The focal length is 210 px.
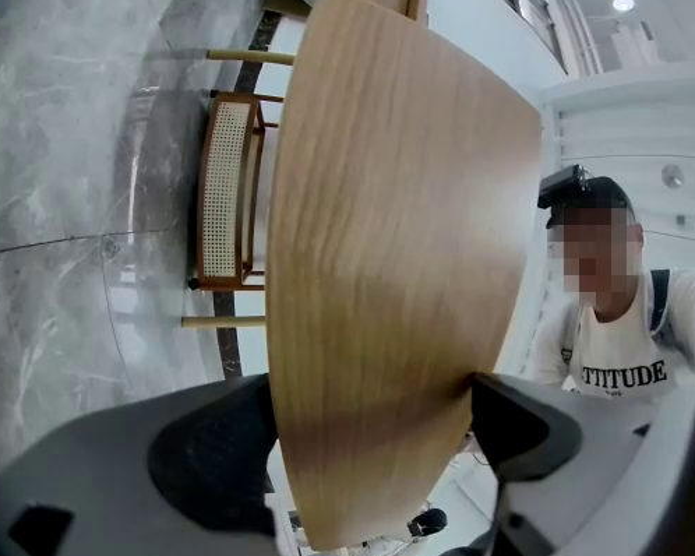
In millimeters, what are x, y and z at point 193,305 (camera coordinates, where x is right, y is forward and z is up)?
(-589, 732, -103)

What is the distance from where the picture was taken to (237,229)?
2.263 ft

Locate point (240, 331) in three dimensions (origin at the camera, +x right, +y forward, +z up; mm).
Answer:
(-550, 1034, -273)

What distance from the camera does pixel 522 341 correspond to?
1.841 meters

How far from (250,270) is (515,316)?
256.6cm

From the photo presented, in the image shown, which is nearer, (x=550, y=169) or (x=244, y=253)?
(x=244, y=253)

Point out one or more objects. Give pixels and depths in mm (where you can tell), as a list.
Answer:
- cane-sided chair [230,190]: 648 mm
- wooden panel [397,268]

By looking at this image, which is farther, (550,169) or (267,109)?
(550,169)

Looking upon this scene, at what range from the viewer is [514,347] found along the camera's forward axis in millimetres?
1916

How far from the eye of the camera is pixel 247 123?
601 millimetres

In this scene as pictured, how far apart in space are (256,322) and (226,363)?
0.627m

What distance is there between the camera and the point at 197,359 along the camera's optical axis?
0.864 meters

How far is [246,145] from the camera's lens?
2.044 feet

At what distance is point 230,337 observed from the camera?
1023mm

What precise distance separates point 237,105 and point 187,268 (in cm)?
58.4

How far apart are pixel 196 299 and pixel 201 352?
1.103ft

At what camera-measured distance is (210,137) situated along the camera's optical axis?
57.0 centimetres
